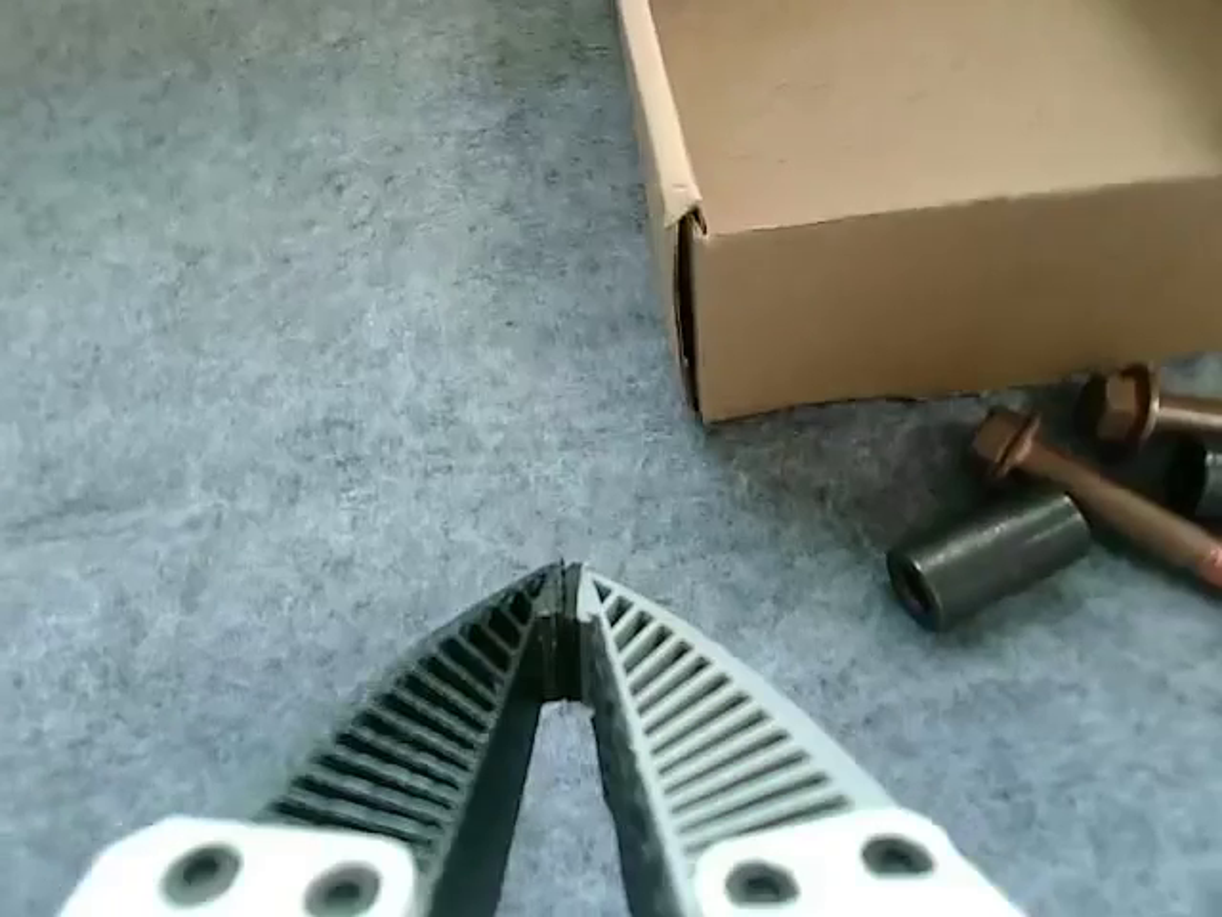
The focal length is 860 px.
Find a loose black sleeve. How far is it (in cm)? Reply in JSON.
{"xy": [988, 554], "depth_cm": 16.1}
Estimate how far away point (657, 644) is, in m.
0.109
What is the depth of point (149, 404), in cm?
22.4
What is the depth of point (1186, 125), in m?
0.218
